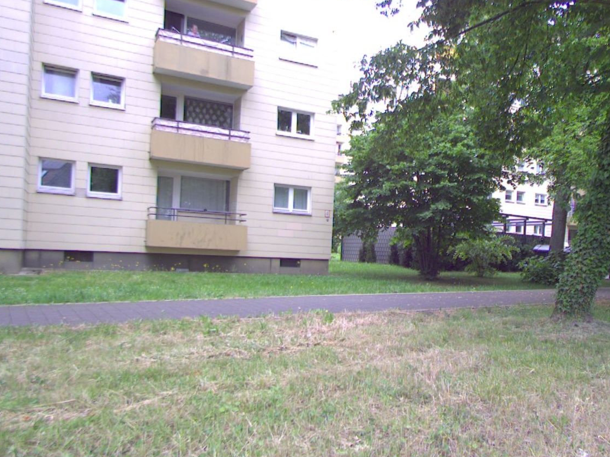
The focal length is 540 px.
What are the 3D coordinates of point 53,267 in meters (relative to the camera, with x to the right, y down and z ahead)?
(-7.28, 1.11, 16.71)

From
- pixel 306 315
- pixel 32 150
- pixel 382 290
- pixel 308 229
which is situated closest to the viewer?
pixel 306 315

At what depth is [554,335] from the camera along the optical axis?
23.4 feet

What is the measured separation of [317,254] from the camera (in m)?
19.9

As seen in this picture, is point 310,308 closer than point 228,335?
No

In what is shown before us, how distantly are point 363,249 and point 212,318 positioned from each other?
66.1 ft

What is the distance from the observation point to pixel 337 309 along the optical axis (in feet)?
31.5

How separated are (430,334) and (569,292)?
9.74ft

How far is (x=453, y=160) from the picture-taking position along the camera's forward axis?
16.5 metres

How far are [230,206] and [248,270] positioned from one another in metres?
2.32

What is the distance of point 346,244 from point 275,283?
632 inches

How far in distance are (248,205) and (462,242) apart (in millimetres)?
9253

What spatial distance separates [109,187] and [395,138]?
42.2 ft

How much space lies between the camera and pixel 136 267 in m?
17.5

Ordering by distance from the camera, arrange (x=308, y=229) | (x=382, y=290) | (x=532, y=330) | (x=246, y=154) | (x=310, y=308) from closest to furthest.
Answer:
1. (x=532, y=330)
2. (x=310, y=308)
3. (x=382, y=290)
4. (x=246, y=154)
5. (x=308, y=229)

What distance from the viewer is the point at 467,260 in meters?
24.6

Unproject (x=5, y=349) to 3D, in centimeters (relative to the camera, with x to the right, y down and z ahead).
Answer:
(-278, 111, 538)

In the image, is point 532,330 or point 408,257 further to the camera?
point 408,257

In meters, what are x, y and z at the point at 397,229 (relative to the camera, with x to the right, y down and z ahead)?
(3.88, 0.04, 22.42)

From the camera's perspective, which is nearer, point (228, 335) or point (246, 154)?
point (228, 335)

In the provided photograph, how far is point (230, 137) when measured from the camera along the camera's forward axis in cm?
1802

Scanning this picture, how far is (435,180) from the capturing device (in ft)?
63.9

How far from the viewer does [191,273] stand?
16.4m
